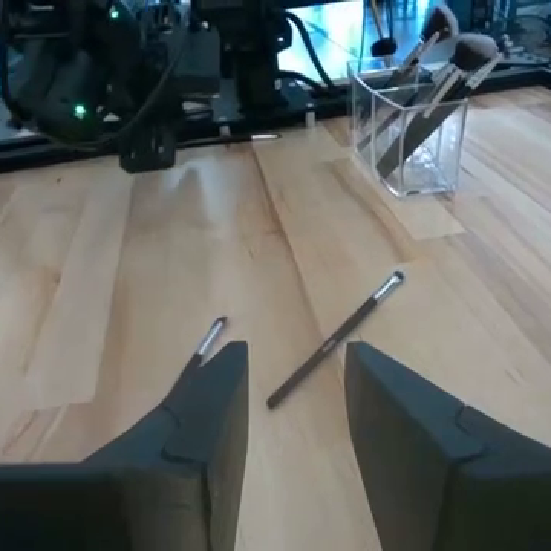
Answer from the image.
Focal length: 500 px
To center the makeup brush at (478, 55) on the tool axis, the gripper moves 6.2 inches right and 3.2 inches up.
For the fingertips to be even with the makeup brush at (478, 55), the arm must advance 12.2 inches.
